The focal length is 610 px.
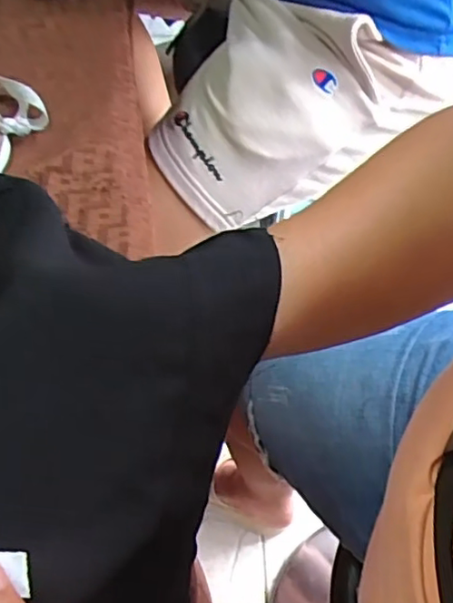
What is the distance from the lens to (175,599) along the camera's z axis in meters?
0.237

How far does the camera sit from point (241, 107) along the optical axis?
59.4 centimetres

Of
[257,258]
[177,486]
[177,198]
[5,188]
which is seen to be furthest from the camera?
[177,198]

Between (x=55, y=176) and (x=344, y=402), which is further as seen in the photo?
(x=344, y=402)

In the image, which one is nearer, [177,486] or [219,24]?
[177,486]

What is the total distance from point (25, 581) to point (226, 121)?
507 millimetres

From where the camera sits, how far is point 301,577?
935mm

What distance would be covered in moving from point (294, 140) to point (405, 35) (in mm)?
141

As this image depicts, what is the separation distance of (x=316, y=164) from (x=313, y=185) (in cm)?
2.9

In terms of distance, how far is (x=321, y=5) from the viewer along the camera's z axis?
612mm

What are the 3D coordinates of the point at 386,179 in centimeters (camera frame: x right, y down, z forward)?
(7.3, -5.5, 28.3)

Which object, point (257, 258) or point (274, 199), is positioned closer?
point (257, 258)

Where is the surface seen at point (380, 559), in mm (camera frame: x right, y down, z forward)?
(79, 133, 303)

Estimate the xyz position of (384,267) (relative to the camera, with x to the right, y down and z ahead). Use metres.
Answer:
(0.068, -0.014, 0.264)

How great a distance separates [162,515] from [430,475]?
0.493 ft

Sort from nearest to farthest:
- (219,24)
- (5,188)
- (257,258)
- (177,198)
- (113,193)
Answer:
1. (257,258)
2. (5,188)
3. (113,193)
4. (177,198)
5. (219,24)

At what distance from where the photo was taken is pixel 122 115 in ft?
1.414

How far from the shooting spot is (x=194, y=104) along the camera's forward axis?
0.632m

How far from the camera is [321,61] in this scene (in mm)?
604

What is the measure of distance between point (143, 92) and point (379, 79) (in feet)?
1.759

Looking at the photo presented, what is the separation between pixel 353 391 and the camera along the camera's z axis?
458 millimetres

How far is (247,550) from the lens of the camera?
92.4cm

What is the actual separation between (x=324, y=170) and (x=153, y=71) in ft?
1.673
